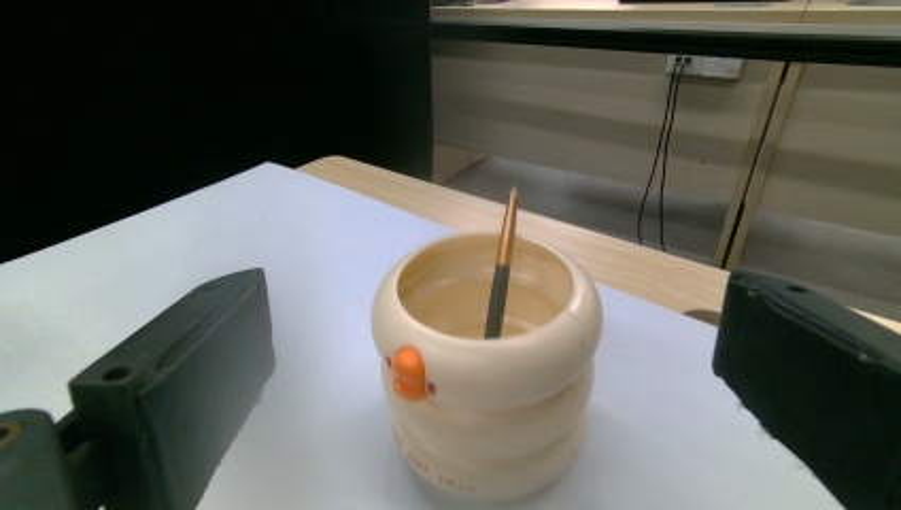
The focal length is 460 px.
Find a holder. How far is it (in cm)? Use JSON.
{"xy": [489, 372], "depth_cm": 17.4}
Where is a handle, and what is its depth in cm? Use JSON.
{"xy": [500, 262], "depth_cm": 22.9}
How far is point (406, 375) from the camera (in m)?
0.177
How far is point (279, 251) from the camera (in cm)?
42.5
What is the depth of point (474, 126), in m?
1.730
